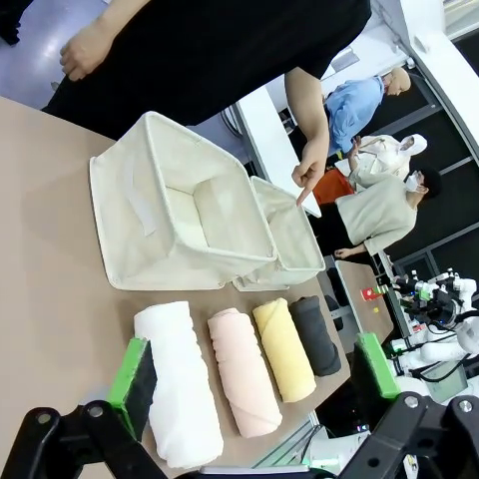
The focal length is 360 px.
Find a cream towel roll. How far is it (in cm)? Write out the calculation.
Position in the image: (245, 379)
Opposite edges: (221, 379), (265, 365)
Size in the image = √((265 − 221)² + (379 − 365)²) = 46 px
True size ≈ 7.4 cm
Distance from the camera = focal length × true size / size in the image = 360 × 7.4 / 46 = 57.9 cm
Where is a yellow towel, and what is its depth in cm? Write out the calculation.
Position in the image: (276, 329)
Opposite edges: (267, 303), (302, 398)
Size in the image = √((302 − 267)² + (398 − 303)²) = 101 px
True size ≈ 20.7 cm
Distance from the camera = focal length × true size / size in the image = 360 × 20.7 / 101 = 73.8 cm
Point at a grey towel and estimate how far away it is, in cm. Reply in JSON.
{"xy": [307, 318], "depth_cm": 87.3}
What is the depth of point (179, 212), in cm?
67.4
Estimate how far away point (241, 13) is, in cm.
52.4
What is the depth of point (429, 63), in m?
3.385
